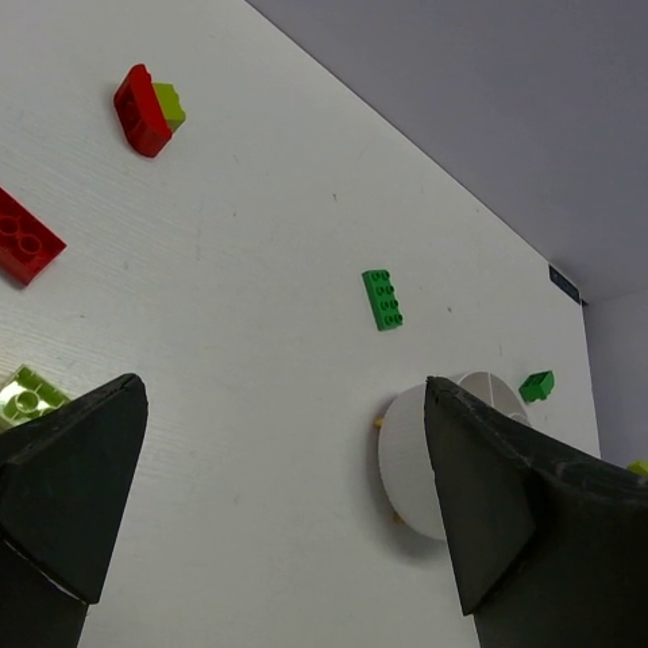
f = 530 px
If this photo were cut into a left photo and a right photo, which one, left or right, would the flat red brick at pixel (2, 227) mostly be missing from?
right
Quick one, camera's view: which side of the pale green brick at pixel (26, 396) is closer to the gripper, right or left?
right
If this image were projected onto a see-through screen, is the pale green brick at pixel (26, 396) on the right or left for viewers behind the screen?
right
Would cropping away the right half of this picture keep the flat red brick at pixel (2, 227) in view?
yes
